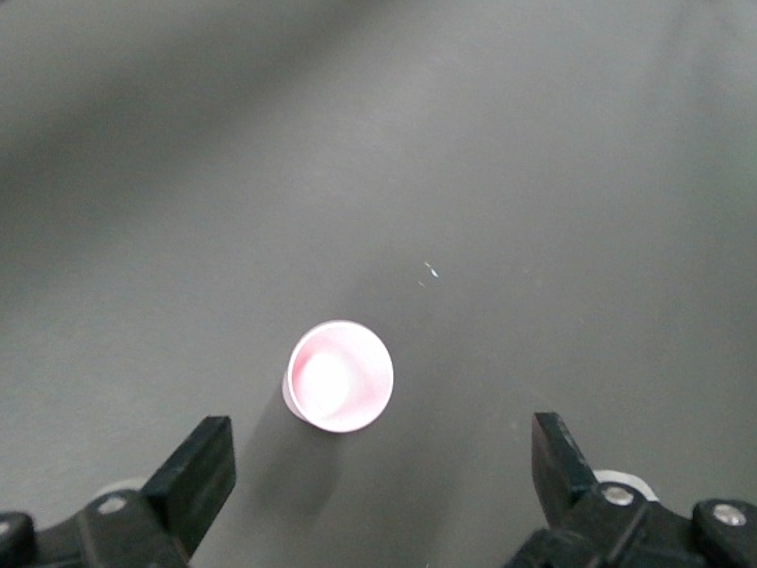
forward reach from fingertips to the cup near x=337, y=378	23.9 centimeters.
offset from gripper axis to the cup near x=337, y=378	Left: 5.3 centimeters, down: 5.7 centimeters.
